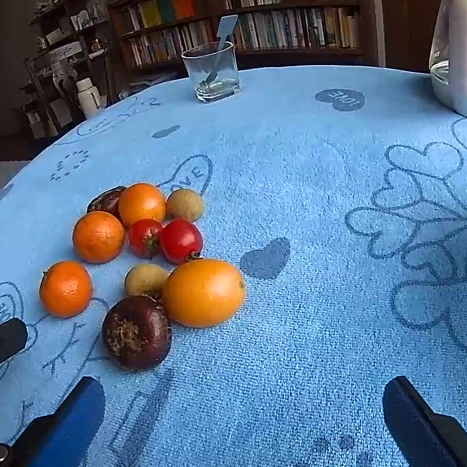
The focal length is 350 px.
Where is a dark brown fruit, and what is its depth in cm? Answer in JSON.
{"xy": [136, 332], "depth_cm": 17.1}
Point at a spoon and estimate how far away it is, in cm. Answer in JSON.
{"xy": [226, 26], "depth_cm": 33.4}
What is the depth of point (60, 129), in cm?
179.1
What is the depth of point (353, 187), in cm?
25.0
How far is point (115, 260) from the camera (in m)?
0.247
